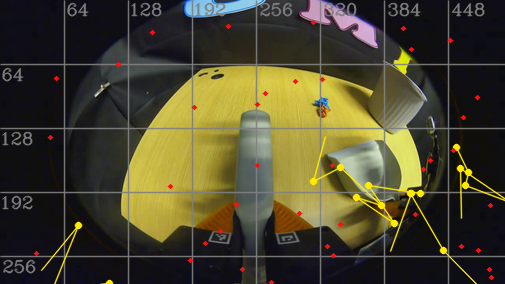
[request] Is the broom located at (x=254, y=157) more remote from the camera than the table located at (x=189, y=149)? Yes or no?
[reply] no
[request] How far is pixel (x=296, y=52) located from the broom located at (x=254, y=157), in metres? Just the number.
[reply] 0.521
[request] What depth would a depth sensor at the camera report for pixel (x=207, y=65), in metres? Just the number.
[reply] 0.452
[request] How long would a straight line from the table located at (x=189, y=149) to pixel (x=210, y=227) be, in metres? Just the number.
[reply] 0.202
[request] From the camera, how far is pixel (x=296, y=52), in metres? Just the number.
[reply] 0.354
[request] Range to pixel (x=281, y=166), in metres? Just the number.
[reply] 0.222
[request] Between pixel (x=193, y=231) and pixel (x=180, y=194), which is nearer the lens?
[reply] pixel (x=193, y=231)
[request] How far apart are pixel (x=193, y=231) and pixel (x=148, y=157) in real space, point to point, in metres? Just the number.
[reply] 0.273
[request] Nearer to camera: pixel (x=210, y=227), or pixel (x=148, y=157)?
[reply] pixel (x=210, y=227)
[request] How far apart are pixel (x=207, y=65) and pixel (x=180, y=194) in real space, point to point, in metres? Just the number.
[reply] 0.588
